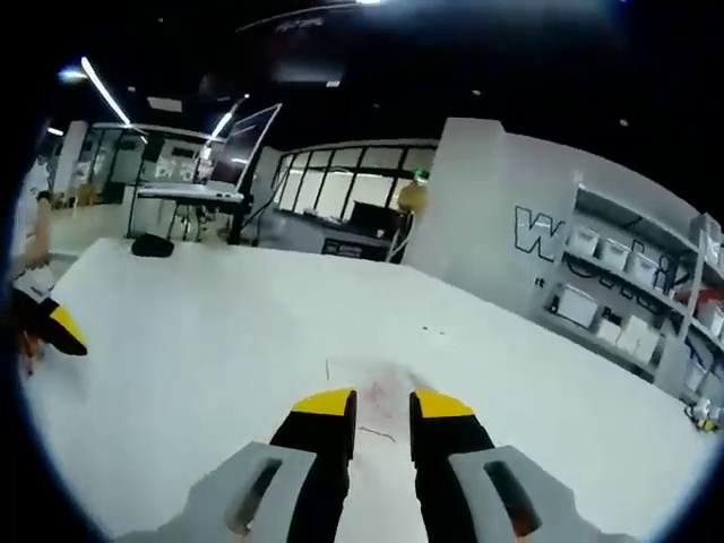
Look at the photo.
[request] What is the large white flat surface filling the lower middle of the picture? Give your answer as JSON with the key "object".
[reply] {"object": "white tabletop"}
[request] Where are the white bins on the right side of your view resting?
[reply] The white bins are on the shelves against the wall.
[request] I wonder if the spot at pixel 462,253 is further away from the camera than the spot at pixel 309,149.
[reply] nope
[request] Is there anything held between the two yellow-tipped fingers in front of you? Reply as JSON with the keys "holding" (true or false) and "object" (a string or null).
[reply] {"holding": false, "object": null}
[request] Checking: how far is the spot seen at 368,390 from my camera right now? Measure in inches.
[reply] 8.4 in
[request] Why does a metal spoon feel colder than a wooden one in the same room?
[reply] Metal conducts heat away from your hand faster than wood does.
